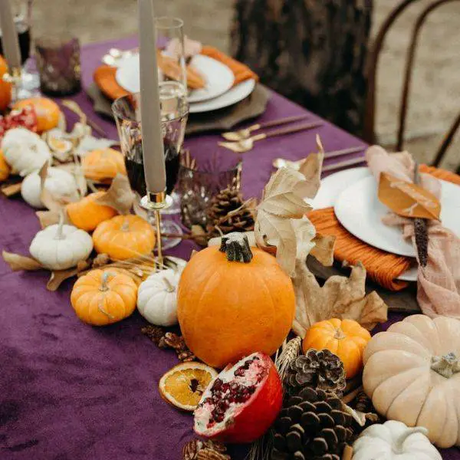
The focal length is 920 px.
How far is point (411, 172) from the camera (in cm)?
120.3
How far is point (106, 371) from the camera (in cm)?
98.3
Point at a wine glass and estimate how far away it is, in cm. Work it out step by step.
Pixel: (172, 96)
Opposite edges: (170, 18), (175, 212)
Apparent size = sqrt((175 - 170)^2 + (212 - 18)^2) = 194 px
Real size ≈ 27.4 cm
Depth = focal length * real size / apparent size = 920 * 27.4 / 194 = 129.9 cm
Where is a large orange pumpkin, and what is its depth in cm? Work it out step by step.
Pixel: (234, 302)
Opposite edges: (220, 366), (246, 238)
Apparent size = sqrt((246 - 220)^2 + (366 - 238)^2) = 131 px
Real size ≈ 13.5 cm
Depth = focal length * real size / apparent size = 920 * 13.5 / 131 = 94.8 cm
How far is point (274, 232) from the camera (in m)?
0.97
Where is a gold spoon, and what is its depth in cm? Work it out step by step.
Pixel: (251, 140)
Opposite edges: (221, 146), (322, 122)
Apparent size = sqrt((322 - 221)^2 + (146 - 122)^2) = 104 px
Real size ≈ 15.0 cm
Depth = focal length * real size / apparent size = 920 * 15.0 / 104 = 132.7 cm
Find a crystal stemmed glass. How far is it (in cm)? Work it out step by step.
Pixel: (135, 152)
Opposite edges: (130, 95), (175, 245)
Apparent size = sqrt((175 - 130)^2 + (245 - 95)^2) = 157 px
Real size ≈ 18.9 cm
Depth = focal length * real size / apparent size = 920 * 18.9 / 157 = 110.8 cm
